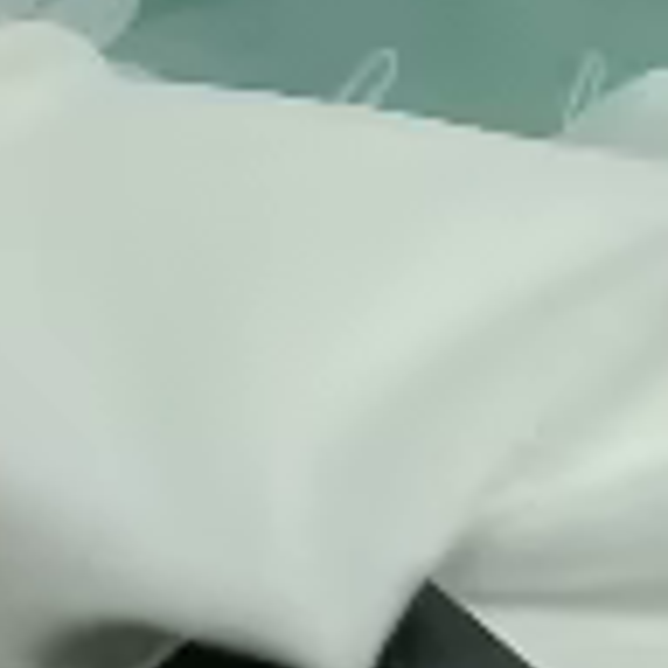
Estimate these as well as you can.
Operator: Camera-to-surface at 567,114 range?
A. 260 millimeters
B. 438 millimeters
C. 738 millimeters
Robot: B
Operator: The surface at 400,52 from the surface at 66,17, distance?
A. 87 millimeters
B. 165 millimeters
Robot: A
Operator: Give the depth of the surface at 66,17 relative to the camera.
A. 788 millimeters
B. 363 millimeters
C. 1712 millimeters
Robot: B
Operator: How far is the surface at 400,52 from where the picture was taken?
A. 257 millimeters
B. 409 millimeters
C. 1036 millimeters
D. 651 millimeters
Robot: B
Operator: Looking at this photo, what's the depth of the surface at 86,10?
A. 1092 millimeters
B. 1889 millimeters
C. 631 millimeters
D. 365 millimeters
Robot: D
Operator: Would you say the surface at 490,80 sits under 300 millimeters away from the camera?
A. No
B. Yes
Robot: A
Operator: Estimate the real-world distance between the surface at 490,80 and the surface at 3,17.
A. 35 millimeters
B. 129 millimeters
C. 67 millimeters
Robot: B
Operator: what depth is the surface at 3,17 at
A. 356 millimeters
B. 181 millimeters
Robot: A
